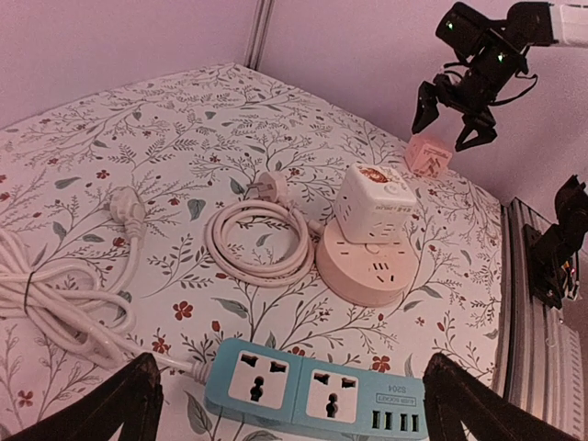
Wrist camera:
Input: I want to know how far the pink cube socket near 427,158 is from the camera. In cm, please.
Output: The pink cube socket near 427,158 has a depth from the camera of 48.6cm.
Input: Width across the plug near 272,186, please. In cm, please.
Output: To grasp the plug near 272,186, the gripper must open about 3.1cm.
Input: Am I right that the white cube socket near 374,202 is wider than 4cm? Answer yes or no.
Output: yes
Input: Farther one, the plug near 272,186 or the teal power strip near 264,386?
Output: Between the plug near 272,186 and the teal power strip near 264,386, the greater distance from the camera belongs to the plug.
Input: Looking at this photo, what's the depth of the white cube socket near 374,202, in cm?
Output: The distance from the camera to the white cube socket near 374,202 is 26.0cm.
